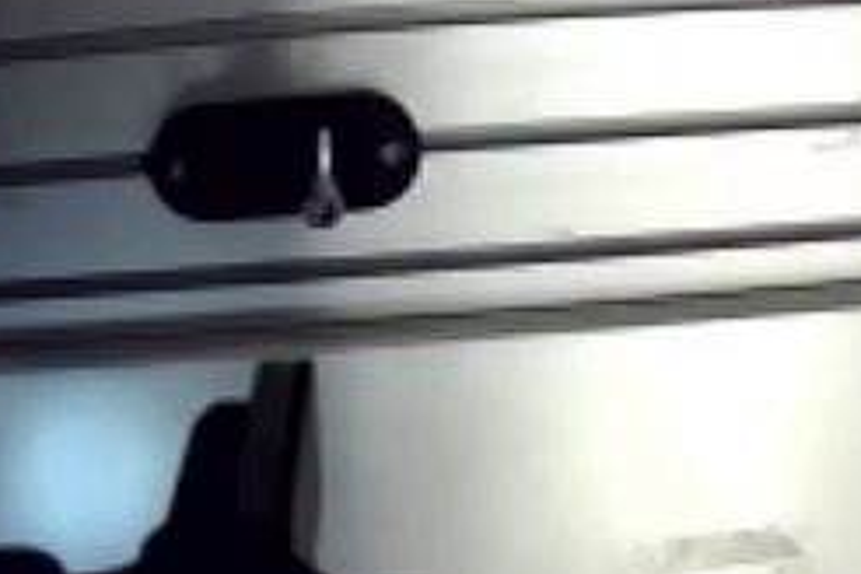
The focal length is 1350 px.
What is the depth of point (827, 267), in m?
0.55
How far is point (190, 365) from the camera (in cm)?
53.9
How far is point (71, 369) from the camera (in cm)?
53.7
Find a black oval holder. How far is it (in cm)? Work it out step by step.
Location: (288, 155)
Endpoints: (145, 172), (421, 150)
Size in the image = sqrt((421 - 145)^2 + (172 - 150)^2) = 277 px
Actual size: about 10.6 cm
Distance from the camera = focal length * actual size / size in the image = 1350 * 10.6 / 277 = 51.7 cm
